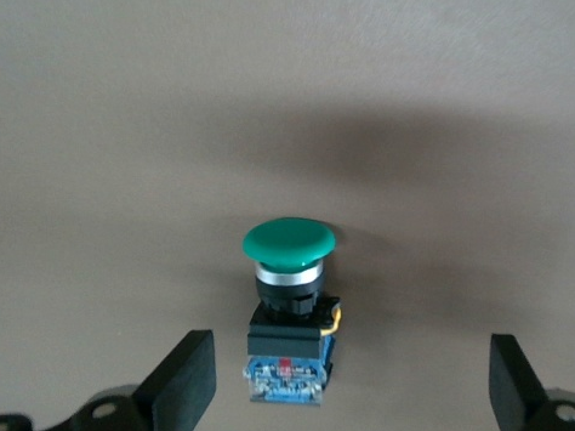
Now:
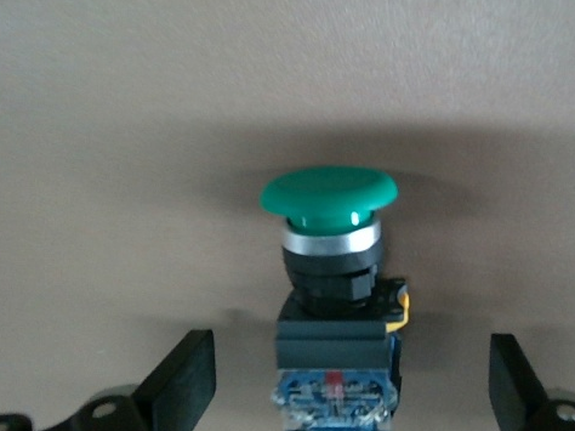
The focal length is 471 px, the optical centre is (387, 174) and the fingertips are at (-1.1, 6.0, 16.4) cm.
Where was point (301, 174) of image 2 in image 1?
[271, 225]
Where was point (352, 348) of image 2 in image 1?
[298, 345]
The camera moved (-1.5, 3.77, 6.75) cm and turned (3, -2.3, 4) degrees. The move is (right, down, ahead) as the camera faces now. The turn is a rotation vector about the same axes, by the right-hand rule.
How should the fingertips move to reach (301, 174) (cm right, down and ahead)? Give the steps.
Match in image 1: (271, 225)
Lens distortion: small
Corrected for the turn = (271, 225) rotated by (-3, 2.3, -4) degrees = (295, 257)
Disparity in y = 257 - 174 = 83 px
Pixels from centre = 257 - 174 = 83 px
Depth = (focal length * move down - pixels from centre * move ahead) / disparity = (471 * 3.77 - 83 * 6.75) / 83 = (1775.67 - 560.25) / 83 = 1215.42 / 83 = 14.6 cm
Right of the camera = (x - centre x) * depth / focal length = (301 - 387) * 14.6 / 471 = -2.7 cm
Down from the camera = (y - centre y) * depth / focal length = (174 - 174) * 14.6 / 471 = 0.0 cm
From the fingertips = (right, down, depth) - fingertips = (-2.7, 0.0, 14.6) - (-1.1, 6.0, 16.4) = (-1.6, -6.0, -1.8) cm
Between the fingers? no
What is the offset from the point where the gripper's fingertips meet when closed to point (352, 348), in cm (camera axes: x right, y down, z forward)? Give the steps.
Match in image 1: (298, 345)
Lens distortion: small
Corrected for the turn = (298, 345) rotated by (-3, 2.3, -4) degrees = (329, 378)
Disparity in y = 378 - 348 = 30 px
Pixels from centre = 378 - 174 = 204 px
Depth = (focal length * move down - pixels from centre * move ahead) / disparity = (471 * 3.77 - 204 * 6.75) / 30 = (1775.67 - 1377) / 30 = 398.67 / 30 = 13.3 cm
Right of the camera = (x - centre x) * depth / focal length = (352 - 387) * 13.3 / 471 = -1.0 cm
Down from the camera = (y - centre y) * depth / focal length = (348 - 174) * 13.3 / 471 = 4.9 cm
From the fingertips = (right, down, depth) - fingertips = (-1.0, 4.9, 13.3) - (-1.1, 6.0, 16.4) = (0.1, -1.1, -3.1) cm
Between the fingers? maybe
